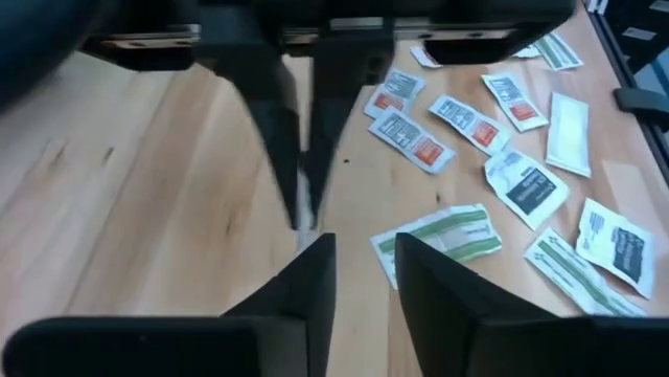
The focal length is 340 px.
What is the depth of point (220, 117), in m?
0.238
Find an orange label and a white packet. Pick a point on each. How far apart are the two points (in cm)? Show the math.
Orange label: pixel (429, 152), depth ≈ 25.0 cm
White packet: pixel (488, 135), depth ≈ 26.7 cm
Difference in the image plane ≈ 5.5 cm
Depth difference = 26.7 − 25.0 = 1.7 cm
Straight-line distance = √(difference in the image plane² + depth difference²) = √(5.5² + 1.7²) = 5.8 cm
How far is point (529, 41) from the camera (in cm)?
13.2
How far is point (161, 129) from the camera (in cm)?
22.6
